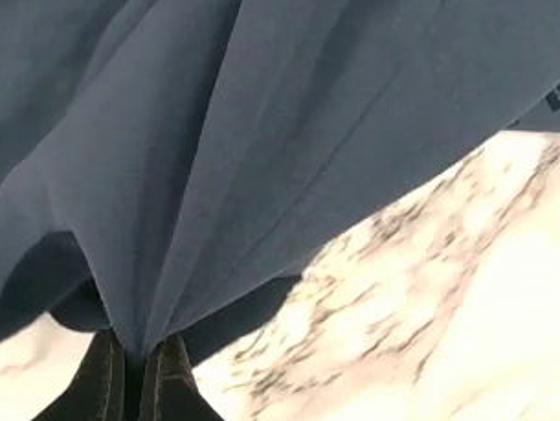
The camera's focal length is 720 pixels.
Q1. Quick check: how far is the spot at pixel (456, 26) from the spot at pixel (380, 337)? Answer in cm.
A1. 11.6 centimetres.

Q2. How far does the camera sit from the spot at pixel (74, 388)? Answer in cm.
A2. 10.6 centimetres.

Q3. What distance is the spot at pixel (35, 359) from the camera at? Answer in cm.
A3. 25.9 centimetres.

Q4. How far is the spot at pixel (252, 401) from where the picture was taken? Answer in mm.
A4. 273 millimetres.

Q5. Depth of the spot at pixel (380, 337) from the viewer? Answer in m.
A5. 0.276 metres.

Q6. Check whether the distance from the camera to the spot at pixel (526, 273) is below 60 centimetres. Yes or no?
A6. Yes.

